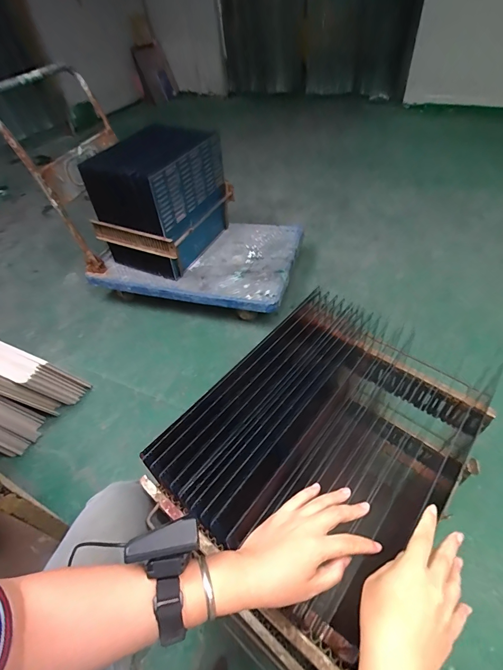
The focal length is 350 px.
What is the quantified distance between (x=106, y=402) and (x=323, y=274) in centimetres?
117.3

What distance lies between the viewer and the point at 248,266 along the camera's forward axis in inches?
58.08

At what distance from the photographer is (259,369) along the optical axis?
1.853 ft

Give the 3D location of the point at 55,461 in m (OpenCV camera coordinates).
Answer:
(-0.609, 0.396, 1.086)

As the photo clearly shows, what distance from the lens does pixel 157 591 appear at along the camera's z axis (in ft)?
1.060

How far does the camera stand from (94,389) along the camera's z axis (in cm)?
126.5

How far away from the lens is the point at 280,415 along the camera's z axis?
511 millimetres

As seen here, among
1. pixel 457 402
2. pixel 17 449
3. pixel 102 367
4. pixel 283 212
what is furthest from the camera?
pixel 283 212

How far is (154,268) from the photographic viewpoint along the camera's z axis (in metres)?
1.470

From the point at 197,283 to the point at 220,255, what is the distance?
0.238 meters

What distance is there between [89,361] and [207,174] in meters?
0.907

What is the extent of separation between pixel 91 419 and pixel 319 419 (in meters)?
0.946

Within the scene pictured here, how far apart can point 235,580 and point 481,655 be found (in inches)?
28.97

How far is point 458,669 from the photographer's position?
2.349 feet

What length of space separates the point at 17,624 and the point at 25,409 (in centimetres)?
98.4

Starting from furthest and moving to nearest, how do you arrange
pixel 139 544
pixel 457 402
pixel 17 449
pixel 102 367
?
1. pixel 102 367
2. pixel 17 449
3. pixel 457 402
4. pixel 139 544

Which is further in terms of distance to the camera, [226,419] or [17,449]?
[17,449]

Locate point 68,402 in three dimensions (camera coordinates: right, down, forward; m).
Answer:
(-0.640, 0.236, 1.223)

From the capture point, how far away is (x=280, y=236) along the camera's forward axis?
1599mm

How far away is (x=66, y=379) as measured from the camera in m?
1.167

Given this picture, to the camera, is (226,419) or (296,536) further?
(226,419)

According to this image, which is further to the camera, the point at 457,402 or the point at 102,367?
the point at 102,367

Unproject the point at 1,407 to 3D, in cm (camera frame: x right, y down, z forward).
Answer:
(-73.8, 21.4, 102.9)
